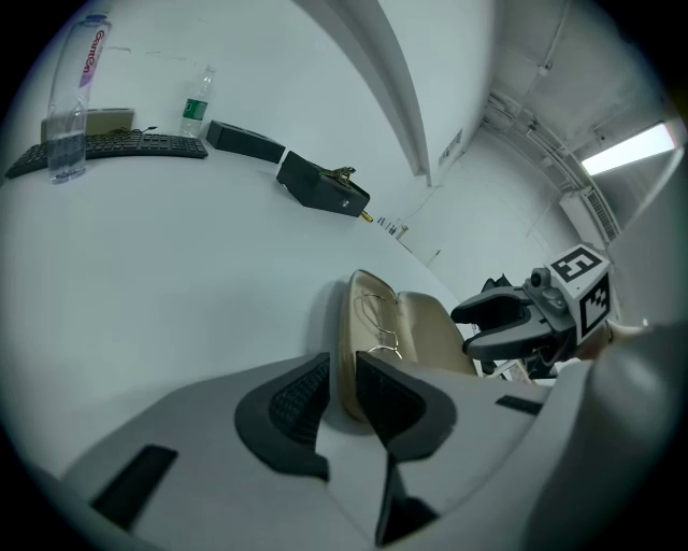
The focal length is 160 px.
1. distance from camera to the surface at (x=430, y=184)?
around 7 feet
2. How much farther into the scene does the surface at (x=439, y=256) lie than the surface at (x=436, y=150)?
around 4 feet
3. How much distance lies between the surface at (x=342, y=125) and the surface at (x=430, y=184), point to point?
around 7 feet
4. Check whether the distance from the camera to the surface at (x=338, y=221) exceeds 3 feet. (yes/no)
no
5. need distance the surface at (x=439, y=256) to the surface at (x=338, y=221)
around 9 feet
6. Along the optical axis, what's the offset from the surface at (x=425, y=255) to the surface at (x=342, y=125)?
around -7 feet
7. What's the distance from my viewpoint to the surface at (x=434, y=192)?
around 8 feet
